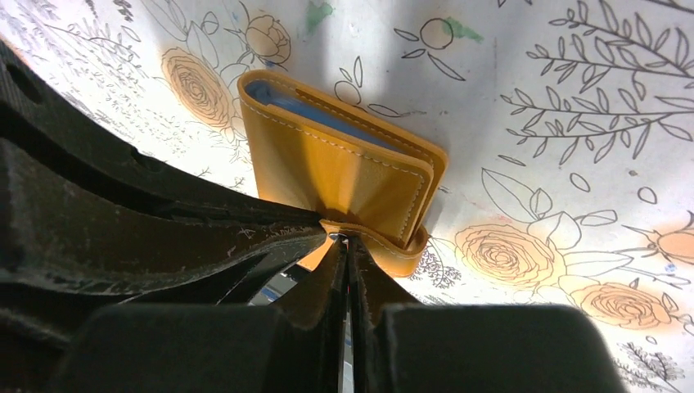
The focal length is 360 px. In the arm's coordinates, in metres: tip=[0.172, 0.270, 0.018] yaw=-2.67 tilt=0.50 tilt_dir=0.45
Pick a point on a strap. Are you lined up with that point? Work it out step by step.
Strap: pixel (393, 250)
Spot straight below the gripper: (368, 214)
Error right in the image: about 0.019 m
Error up in the image: about 0.007 m (measured parallel to the ground, though from here the point appears below the landing spot)
Image right, in the arm's axes = (cos(yaw), sin(yaw)) = (cos(-2.67), sin(-2.67)) = (-0.891, -0.454)
Image up, in the arm's axes = (-sin(yaw), cos(yaw)) = (0.454, -0.891)
Move = error right * image right + error up * image up = 0.019 * (-0.891, -0.454) + 0.007 * (0.454, -0.891) = (-0.014, -0.015) m
New position = tip + move = (0.172, 0.270) + (-0.014, -0.015) = (0.158, 0.255) m
Length of the move = sqrt((-0.014)^2 + (-0.015)^2) = 0.021 m
Lined up (within 0.02 m)? 0.021 >= 0.02, so no
